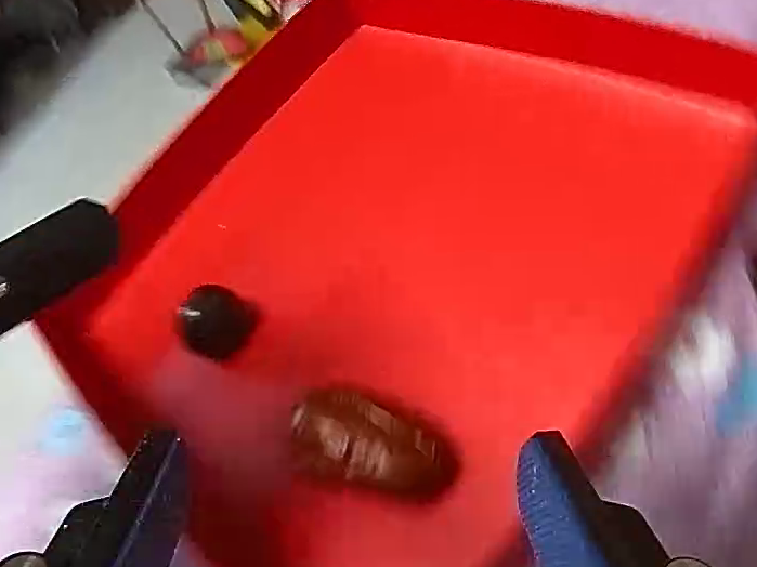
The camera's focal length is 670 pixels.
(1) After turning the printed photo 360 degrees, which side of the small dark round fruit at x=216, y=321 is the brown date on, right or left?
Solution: right
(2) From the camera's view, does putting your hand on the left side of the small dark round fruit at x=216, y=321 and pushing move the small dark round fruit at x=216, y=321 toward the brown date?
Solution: yes
